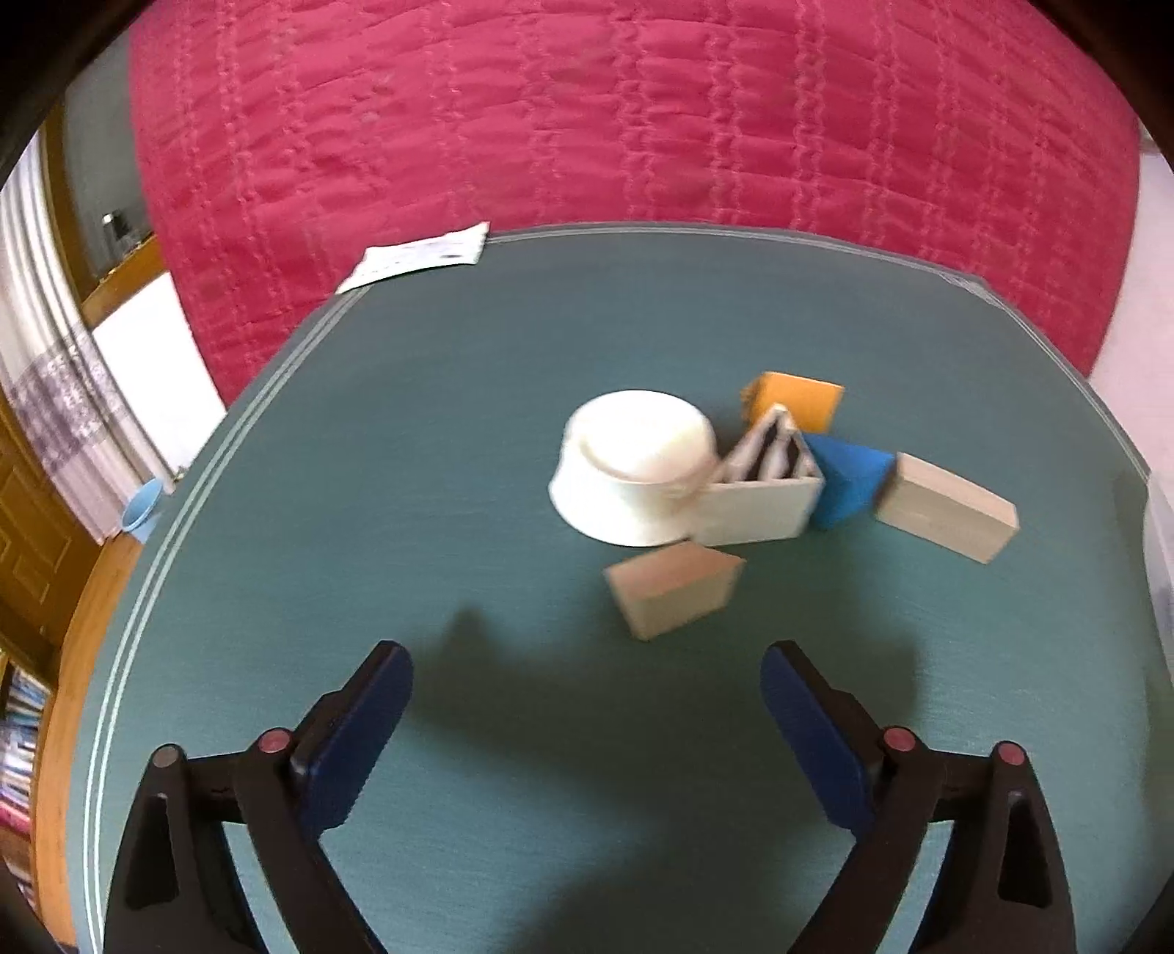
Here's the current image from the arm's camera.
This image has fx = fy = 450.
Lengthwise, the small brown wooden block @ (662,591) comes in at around 1.4 inches.
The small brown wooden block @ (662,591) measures 0.9 inches across.
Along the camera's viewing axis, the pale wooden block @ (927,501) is 5.2 inches out.
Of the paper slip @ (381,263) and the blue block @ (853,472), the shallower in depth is the blue block.
